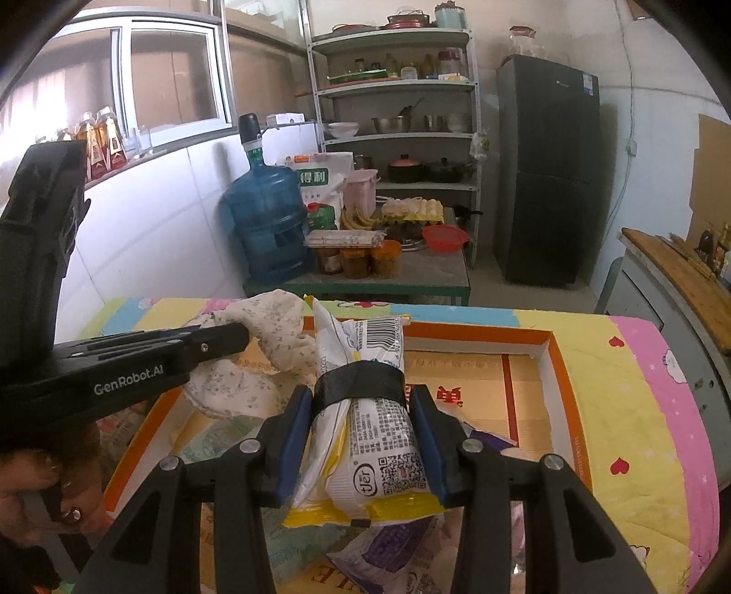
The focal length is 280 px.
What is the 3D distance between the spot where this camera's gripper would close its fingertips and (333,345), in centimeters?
2.9

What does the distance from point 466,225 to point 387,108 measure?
100.6 centimetres

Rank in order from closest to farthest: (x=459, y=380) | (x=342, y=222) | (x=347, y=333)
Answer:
(x=347, y=333) → (x=459, y=380) → (x=342, y=222)

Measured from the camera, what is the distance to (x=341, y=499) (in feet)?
0.267

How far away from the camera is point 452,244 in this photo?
96.7 centimetres

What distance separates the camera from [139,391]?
0.073 metres

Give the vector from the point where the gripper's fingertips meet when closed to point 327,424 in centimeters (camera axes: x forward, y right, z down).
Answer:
(-3.1, -1.4, 0.2)

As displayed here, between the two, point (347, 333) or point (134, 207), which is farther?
point (134, 207)

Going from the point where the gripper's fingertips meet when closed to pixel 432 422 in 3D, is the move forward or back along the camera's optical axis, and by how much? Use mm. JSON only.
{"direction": "back", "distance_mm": 43}

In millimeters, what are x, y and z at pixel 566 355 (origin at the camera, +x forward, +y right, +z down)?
(205, 186, 33)

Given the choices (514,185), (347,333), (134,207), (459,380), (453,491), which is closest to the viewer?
(453,491)

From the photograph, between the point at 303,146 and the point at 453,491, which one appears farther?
the point at 303,146

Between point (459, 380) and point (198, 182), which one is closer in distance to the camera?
point (459, 380)

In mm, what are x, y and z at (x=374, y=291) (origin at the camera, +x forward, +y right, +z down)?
(892, 38, -89)

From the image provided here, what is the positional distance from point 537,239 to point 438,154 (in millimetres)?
901

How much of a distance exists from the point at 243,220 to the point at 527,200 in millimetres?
1486

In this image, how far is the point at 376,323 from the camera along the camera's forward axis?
13.9cm

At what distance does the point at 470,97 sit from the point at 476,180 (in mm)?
681

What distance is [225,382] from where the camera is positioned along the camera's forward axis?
0.472ft

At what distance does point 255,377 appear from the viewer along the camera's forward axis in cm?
15.3

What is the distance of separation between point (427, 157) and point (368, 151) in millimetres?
426

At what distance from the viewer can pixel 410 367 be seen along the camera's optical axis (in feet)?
0.716

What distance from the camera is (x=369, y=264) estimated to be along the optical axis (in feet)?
2.934

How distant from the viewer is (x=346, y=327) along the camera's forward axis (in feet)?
0.454

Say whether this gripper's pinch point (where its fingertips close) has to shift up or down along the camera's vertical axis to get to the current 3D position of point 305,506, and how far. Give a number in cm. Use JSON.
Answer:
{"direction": "down", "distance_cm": 2.9}

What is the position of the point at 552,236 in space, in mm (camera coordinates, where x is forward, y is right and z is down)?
(1411, 1194, -521)

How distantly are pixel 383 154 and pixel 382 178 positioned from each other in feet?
0.737
